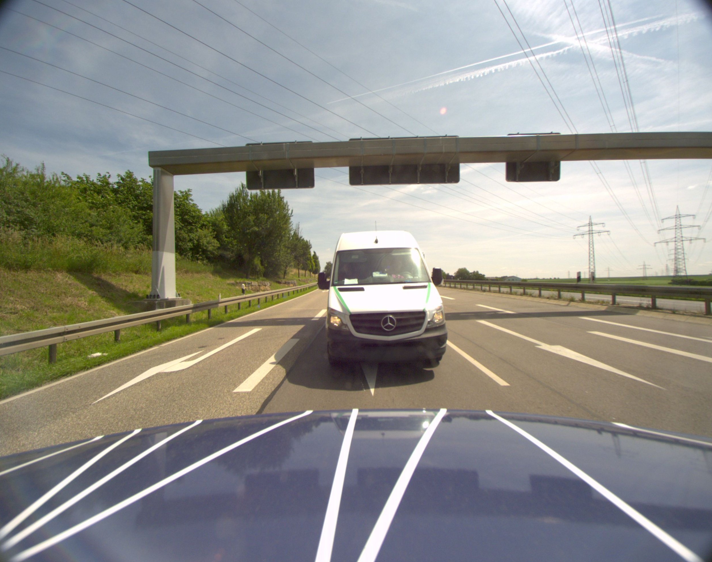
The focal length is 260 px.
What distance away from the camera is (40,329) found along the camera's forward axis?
257 inches

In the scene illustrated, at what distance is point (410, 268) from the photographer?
5.76 metres

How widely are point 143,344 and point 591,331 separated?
1167cm

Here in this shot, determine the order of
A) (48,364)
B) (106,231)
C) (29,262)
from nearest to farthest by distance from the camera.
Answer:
(48,364) → (29,262) → (106,231)

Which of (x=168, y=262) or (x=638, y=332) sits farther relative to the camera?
(x=168, y=262)

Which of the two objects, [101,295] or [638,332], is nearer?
[638,332]

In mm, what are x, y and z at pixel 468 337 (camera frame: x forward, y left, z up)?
(6717, -2903, -1454)

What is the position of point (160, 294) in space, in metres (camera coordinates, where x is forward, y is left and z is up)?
(10.22, 7.66, -0.54)

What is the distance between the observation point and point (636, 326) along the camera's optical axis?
7323mm

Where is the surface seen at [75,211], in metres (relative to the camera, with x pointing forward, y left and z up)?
(11.03, 11.93, 2.97)

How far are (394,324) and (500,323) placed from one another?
20.6 feet

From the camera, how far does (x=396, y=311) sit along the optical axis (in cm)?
381

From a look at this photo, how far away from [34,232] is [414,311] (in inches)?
540

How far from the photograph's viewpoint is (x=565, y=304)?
37.1ft

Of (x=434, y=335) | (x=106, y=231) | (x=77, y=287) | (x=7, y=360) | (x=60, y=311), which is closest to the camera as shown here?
(x=434, y=335)

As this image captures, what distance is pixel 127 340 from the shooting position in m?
7.67

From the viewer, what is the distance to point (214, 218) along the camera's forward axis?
25.6m

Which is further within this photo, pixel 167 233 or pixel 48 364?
pixel 167 233

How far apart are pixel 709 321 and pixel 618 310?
2191 millimetres

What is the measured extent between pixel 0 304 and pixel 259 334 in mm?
6298

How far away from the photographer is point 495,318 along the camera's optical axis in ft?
30.5

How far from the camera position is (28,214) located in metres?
9.02

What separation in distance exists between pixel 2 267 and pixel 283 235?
1549 centimetres
